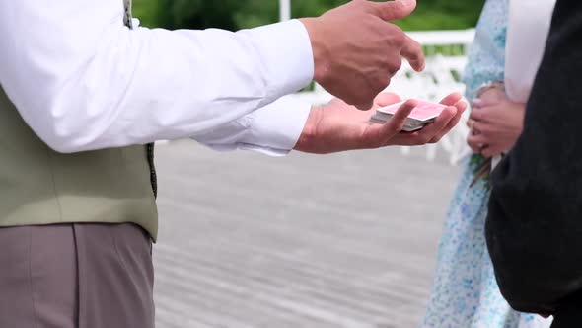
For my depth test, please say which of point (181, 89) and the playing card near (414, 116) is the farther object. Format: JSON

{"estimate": "playing card near (414, 116)"}

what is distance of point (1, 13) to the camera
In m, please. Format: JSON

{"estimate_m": 1.444}

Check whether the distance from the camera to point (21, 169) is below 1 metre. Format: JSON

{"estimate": false}

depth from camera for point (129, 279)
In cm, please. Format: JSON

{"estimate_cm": 159.1}

